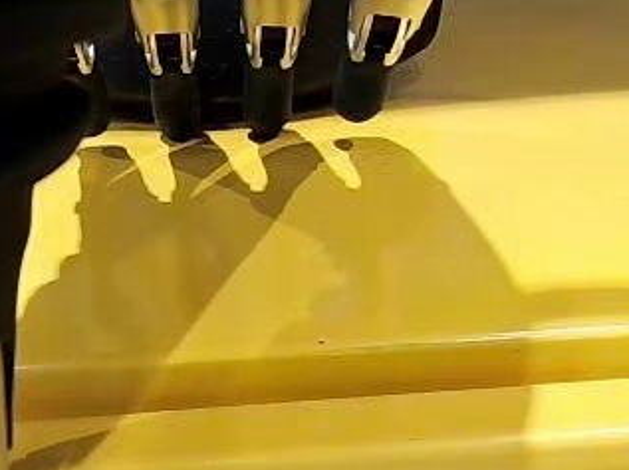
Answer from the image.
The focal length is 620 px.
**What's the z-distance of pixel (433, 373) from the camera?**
9.8 cm

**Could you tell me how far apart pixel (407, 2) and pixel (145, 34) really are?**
6.0 cm

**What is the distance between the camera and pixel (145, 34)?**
14.5 cm

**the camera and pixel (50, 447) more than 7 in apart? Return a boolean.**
false

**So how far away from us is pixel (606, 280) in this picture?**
11.5 cm

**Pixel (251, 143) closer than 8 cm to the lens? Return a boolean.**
false

